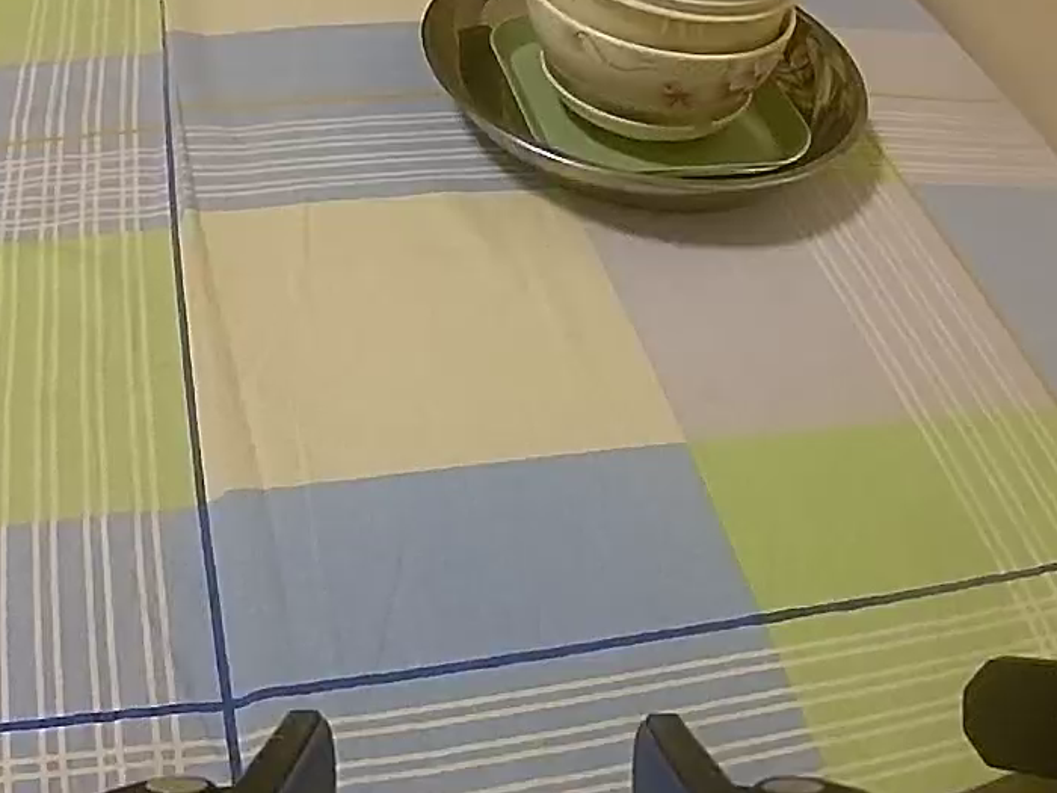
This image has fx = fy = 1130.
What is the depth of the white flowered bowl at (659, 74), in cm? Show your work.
Real span ≈ 10.2 cm
Opposite edges: (537, 38), (763, 83)
Span in pixels = √((763 - 537)² + (83 - 38)²) = 230 px
Distance = focal length × real span / span in pixels = 1130 × 10.2 / 230 = 50.1 cm
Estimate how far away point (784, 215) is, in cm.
48.5
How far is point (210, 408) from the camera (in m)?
0.388
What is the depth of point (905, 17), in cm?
63.0
